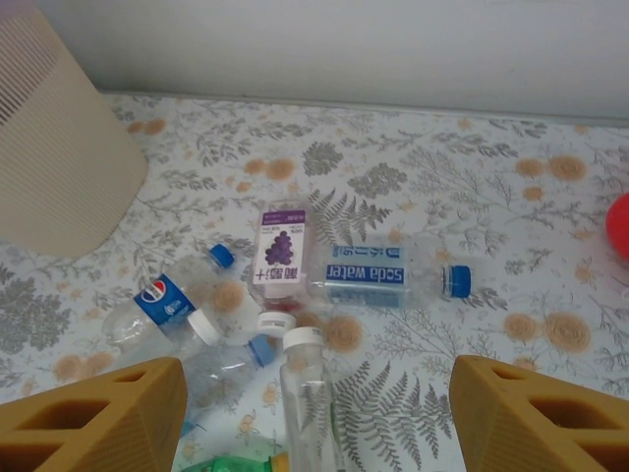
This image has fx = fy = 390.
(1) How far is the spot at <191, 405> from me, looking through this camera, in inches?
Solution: 15.6 inches.
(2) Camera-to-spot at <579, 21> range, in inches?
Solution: 17.1 inches.
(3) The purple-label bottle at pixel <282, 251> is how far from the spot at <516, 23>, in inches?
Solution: 15.2 inches.
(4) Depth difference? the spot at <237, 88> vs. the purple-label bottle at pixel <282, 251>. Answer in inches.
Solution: 10.1 inches.
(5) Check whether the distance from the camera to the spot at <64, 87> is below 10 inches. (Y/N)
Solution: N.
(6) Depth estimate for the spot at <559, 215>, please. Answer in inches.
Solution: 16.9 inches.
